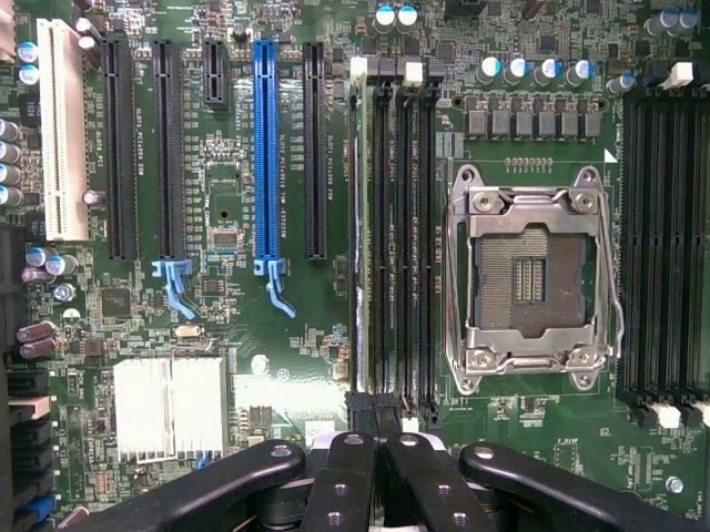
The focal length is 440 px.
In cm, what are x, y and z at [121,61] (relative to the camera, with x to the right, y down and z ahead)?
(-9.6, -8.6, 17.8)

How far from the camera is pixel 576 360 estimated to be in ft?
0.653

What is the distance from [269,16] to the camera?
7.41 inches

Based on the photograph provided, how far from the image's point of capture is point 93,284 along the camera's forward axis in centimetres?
19.0

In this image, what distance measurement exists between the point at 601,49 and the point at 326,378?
196 millimetres

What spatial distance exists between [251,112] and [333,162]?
4.2cm

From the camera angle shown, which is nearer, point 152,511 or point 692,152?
point 152,511

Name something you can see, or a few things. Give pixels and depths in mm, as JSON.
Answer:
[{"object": "thin green ram stick", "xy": [357, 223], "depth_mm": 193}, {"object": "silver processor socket", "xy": [531, 277], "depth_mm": 198}]

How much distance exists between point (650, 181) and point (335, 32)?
15.8cm

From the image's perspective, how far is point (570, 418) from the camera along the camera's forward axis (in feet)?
0.675

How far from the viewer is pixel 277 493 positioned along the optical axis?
93 mm

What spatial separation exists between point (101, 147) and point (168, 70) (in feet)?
0.146

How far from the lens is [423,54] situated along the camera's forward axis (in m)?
0.193

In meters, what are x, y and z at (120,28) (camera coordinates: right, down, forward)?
(-0.100, -0.104, 0.184)

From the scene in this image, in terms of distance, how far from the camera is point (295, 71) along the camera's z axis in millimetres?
190

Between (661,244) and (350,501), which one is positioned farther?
(661,244)

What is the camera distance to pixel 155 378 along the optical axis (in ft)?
0.607

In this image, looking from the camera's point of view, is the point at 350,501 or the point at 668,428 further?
the point at 668,428
